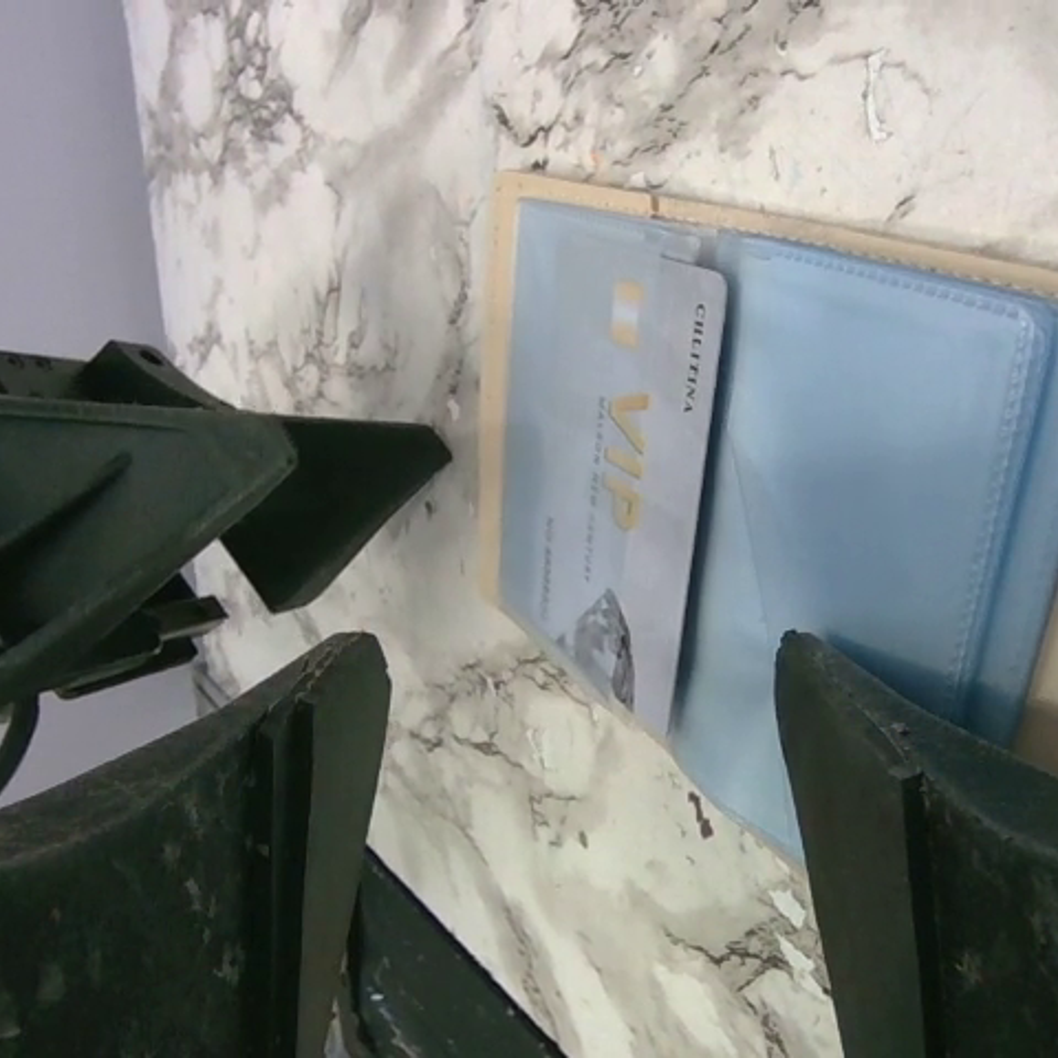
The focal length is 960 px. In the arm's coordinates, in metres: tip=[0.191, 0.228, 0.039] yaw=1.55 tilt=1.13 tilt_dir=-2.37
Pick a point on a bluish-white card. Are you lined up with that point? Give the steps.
Bluish-white card: pixel (618, 309)
Going straight down, the gripper lands at: (716, 627)
Error right in the image ≈ -0.026 m
Error up in the image ≈ 0.054 m
Image right, in the arm's axes = (cos(yaw), sin(yaw)) = (cos(1.55), sin(1.55)) = (0.021, 1.000)
Image up, in the arm's axes = (-sin(yaw), cos(yaw)) = (-1.000, 0.021)
Move = error right × image right + error up × image up = -0.026 × (0.021, 1.000) + 0.054 × (-1.000, 0.021) = (-0.055, -0.025) m
Goal = tip + move = (0.191, 0.228) + (-0.055, -0.025) = (0.136, 0.203) m
Length of the move = √((-0.055)² + (-0.025)²) = 0.060 m
Lined up (within 0.02 m)? 0.060 ≥ 0.02, so no
